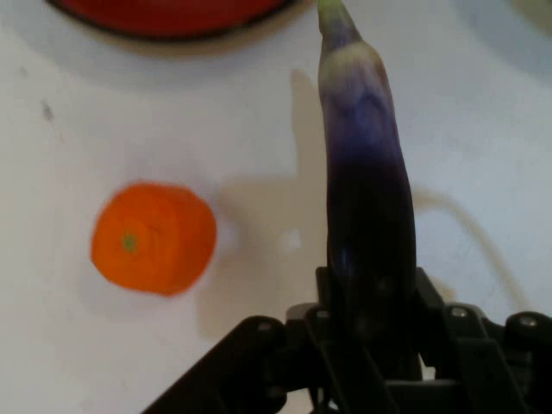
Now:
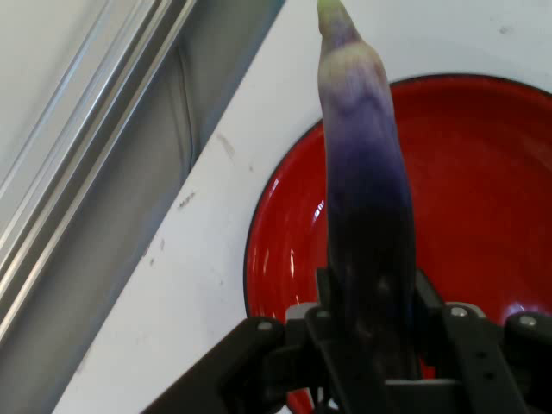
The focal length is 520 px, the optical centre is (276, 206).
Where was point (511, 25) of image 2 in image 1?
out of view
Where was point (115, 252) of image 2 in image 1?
out of view
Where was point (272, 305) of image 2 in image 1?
out of view
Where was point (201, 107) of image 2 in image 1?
out of view
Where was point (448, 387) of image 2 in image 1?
on the gripper
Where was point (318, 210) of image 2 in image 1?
out of view
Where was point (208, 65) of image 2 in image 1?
out of view
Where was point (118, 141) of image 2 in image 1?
out of view
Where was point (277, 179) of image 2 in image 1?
out of view
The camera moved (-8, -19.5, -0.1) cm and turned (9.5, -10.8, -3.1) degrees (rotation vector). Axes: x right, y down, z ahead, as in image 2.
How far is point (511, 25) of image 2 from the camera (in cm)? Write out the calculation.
Same point in image 1: out of view, so can't triangulate
Estimated depth ~ 36.0 cm
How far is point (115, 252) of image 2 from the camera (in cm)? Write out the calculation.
Same point in image 1: out of view, so can't triangulate
Estimated depth ~ 53.3 cm
